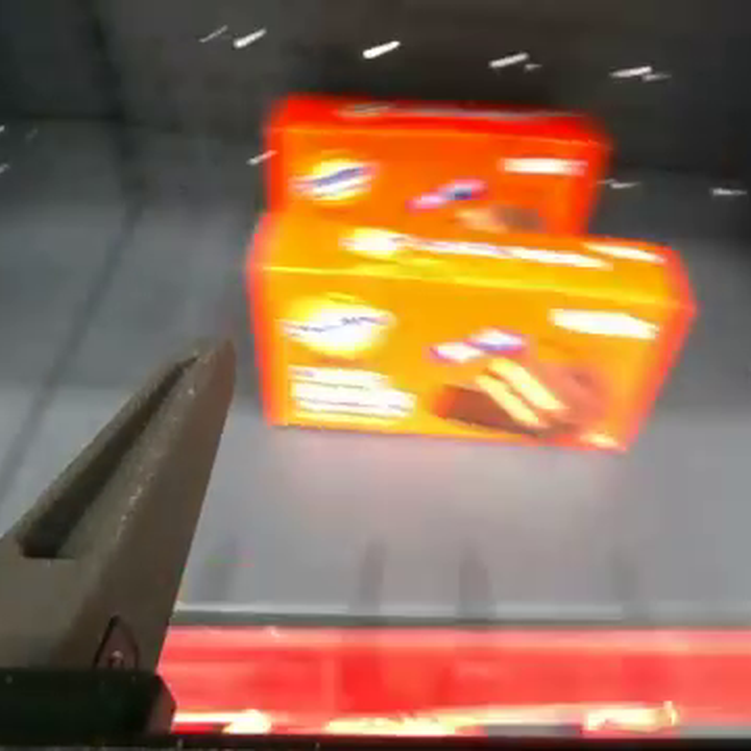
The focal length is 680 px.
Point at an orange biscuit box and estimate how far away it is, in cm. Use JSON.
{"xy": [470, 334], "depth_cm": 30.4}
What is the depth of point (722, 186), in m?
0.516
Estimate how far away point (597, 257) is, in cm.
30.7
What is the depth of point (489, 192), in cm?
42.4
